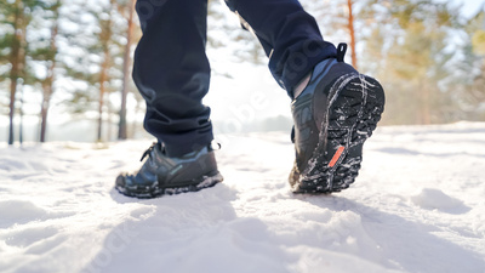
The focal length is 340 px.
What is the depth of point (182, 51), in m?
0.642
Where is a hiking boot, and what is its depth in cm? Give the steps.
Pixel: (332, 125)
Endpoints: (314, 192), (346, 45)
Size in pixels = sqrt((346 - 314)**2 + (192 - 45)**2) = 150 px
Physical size ~ 27.0 cm
Distance from the camera = focal length * physical size / size in pixels = 340 * 27.0 / 150 = 61.2 cm
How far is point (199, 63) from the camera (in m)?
0.656
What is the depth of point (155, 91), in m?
0.646
